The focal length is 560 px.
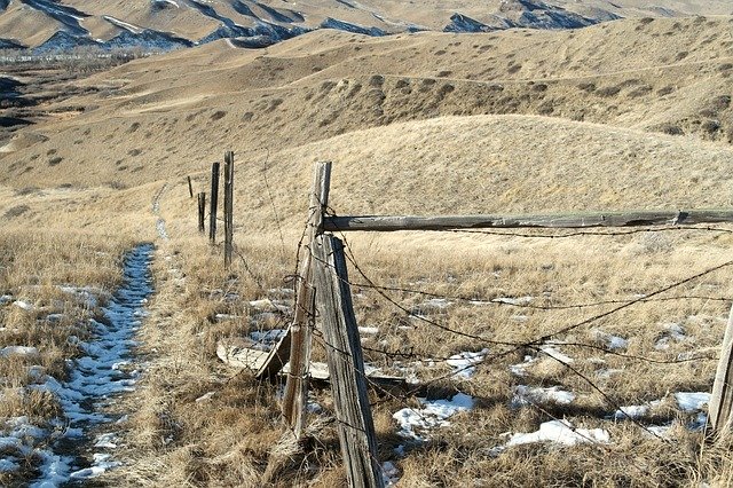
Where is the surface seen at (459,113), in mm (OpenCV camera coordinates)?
(6176, -8600, 37094)

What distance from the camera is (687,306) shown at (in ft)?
25.4

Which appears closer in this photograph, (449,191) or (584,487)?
(584,487)

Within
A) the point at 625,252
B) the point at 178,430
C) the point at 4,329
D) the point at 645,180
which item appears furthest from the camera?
the point at 645,180

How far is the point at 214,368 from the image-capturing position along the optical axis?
5.90 metres

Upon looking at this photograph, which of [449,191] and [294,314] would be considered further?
[449,191]

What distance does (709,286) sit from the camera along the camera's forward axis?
9250mm

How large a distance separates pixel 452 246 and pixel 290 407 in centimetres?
1284

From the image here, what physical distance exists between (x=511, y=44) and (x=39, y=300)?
202ft

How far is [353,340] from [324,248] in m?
0.59

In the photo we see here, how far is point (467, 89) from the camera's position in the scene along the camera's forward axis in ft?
129

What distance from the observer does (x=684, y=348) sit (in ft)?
20.5

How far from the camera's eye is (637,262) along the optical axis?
1217 centimetres

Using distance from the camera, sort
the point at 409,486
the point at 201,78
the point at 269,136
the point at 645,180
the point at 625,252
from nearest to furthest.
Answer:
the point at 409,486, the point at 625,252, the point at 645,180, the point at 269,136, the point at 201,78

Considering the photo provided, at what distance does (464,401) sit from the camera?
513cm

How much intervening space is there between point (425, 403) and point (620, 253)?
37.7 feet

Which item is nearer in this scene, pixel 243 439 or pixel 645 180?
pixel 243 439

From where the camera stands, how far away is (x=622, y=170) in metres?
20.5

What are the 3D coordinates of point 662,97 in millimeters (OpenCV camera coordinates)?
(17707, -8733, 33531)

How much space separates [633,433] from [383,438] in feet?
6.43

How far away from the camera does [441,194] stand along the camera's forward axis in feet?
74.8

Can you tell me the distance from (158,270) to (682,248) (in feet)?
43.1

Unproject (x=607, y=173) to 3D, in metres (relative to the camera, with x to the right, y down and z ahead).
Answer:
(8.84, -2.58, 20.56)
